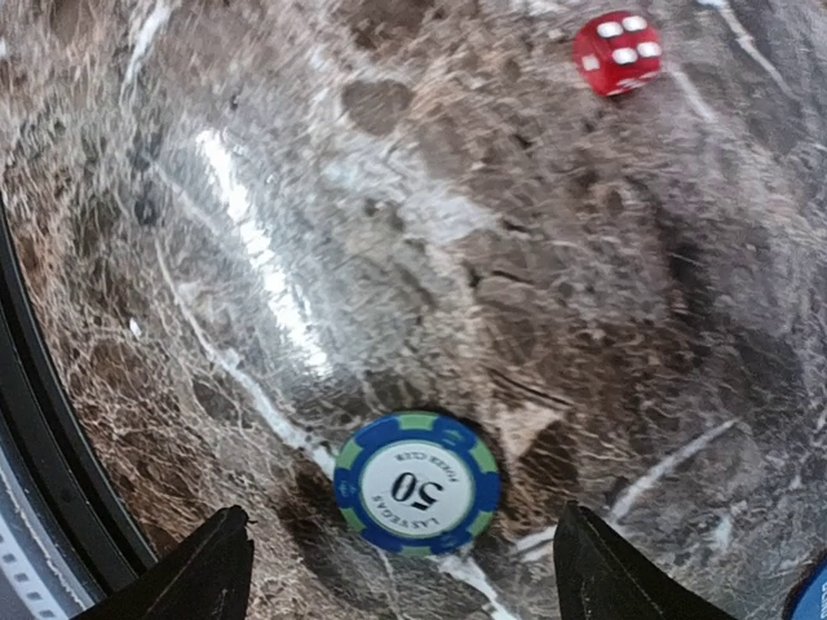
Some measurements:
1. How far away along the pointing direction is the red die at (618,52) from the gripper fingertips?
3.0 cm in the pointing direction.
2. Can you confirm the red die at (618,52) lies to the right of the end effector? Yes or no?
Yes.
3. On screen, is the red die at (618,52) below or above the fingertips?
The red die at (618,52) appears above the fingertips in the picture.
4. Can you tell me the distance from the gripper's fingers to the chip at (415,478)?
Around 1.4 cm, I'd say.
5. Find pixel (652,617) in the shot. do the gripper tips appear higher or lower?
The gripper tips are higher in the shot.
